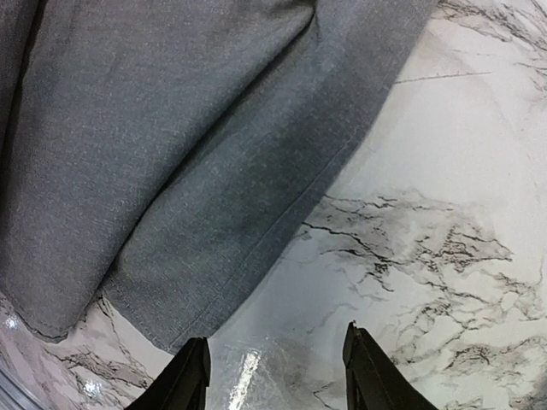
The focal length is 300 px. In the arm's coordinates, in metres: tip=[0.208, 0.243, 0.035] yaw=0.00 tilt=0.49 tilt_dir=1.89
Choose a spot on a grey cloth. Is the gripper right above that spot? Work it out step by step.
Grey cloth: pixel (185, 130)
Spot straight below the gripper: (278, 324)
Error right in the picture ≈ -0.033 m
Error up in the picture ≈ 0.080 m
Picture right, in the arm's axes = (cos(yaw), sin(yaw)) = (cos(0.00), sin(0.00)) = (1.000, 0.000)
Picture up, in the arm's axes = (-sin(yaw), cos(yaw)) = (0.000, 1.000)
Move = error right × picture right + error up × picture up = -0.033 × (1.000, 0.000) + 0.080 × (0.000, 1.000) = (-0.033, 0.080) m
Goal = tip + move = (0.208, 0.243) + (-0.033, 0.080) = (0.175, 0.323) m
Distance to move = √((-0.033)² + 0.080²) = 0.087 m
Lined up (within 0.02 m)? 0.087 ≥ 0.02, so no
